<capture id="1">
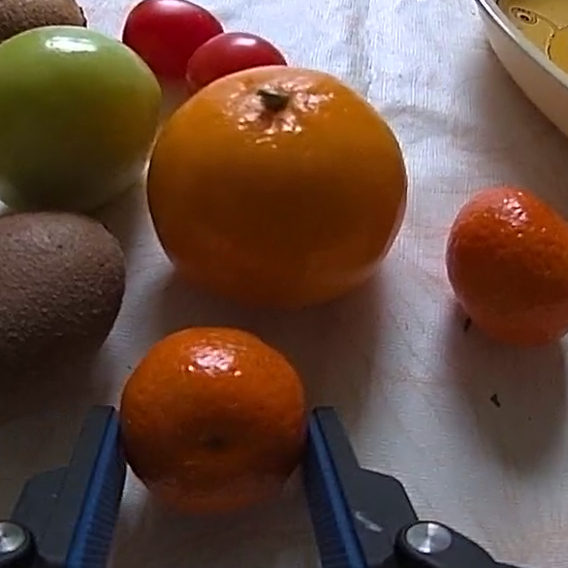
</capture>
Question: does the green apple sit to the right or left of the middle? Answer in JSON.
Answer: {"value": "left"}

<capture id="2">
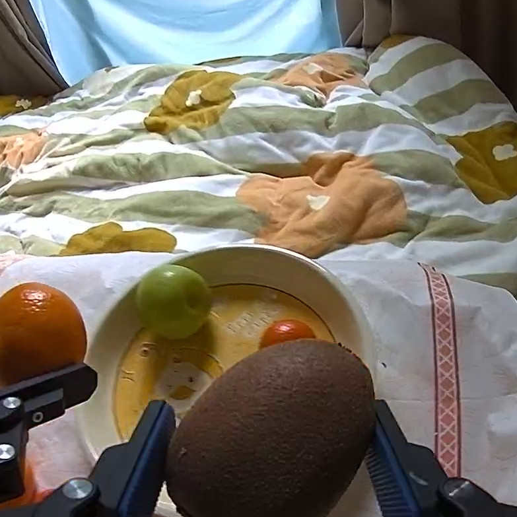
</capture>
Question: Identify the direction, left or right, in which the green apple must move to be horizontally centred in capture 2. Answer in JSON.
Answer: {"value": "right"}

